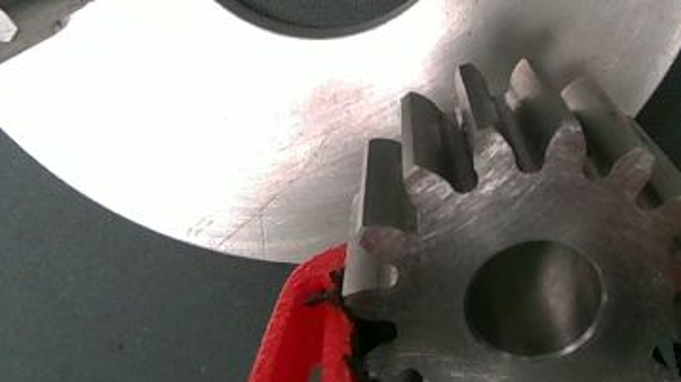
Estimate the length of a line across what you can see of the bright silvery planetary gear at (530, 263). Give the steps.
True span ≈ 3.6 cm
Edges: (356, 214), (673, 303)
Span in pixels = √((673 - 356)² + (303 - 214)²) = 329 px
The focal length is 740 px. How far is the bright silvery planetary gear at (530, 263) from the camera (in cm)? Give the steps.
Distance = focal length × true span / span in pixels = 740 × 3.6 / 329 = 8.1 cm
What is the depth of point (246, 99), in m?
0.13
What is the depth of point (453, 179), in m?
0.08
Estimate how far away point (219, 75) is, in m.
0.13
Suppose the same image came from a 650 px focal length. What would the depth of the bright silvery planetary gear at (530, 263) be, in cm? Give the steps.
Distance = focal length × true span / span in pixels = 650 × 3.6 / 329 = 7.1 cm
